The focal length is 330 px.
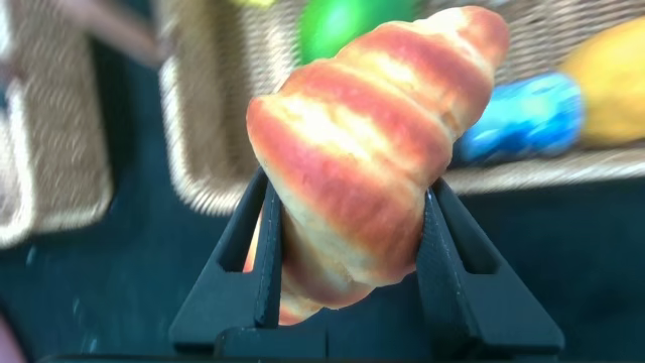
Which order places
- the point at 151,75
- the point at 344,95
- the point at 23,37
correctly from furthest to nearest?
the point at 151,75, the point at 23,37, the point at 344,95

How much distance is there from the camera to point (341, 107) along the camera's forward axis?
0.094m

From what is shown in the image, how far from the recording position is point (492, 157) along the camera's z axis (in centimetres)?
18.7

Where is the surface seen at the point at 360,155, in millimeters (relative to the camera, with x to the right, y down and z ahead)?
(11, -8, 89)

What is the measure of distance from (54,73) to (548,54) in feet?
1.109

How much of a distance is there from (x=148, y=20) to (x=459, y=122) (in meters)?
0.252

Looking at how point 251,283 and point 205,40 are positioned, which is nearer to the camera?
point 251,283

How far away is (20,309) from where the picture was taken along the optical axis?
10.86 inches

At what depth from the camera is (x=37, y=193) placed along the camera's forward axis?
20.0 centimetres

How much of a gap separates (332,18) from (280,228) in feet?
0.409

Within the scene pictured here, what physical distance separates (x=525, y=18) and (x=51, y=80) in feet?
1.064

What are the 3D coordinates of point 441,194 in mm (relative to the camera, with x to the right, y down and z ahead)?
(37, 3, 100)

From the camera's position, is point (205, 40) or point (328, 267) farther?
point (205, 40)

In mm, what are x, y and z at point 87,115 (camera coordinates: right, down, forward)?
(-177, -53, 246)

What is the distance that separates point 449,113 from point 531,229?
0.618ft

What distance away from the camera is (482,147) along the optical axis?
184 millimetres

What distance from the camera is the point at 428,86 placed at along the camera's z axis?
96mm

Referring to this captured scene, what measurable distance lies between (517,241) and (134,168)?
299mm

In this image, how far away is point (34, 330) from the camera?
27.6cm

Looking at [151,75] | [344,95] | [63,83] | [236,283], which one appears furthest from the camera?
[151,75]

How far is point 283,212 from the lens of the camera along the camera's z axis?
3.88 inches

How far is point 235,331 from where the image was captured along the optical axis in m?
0.061
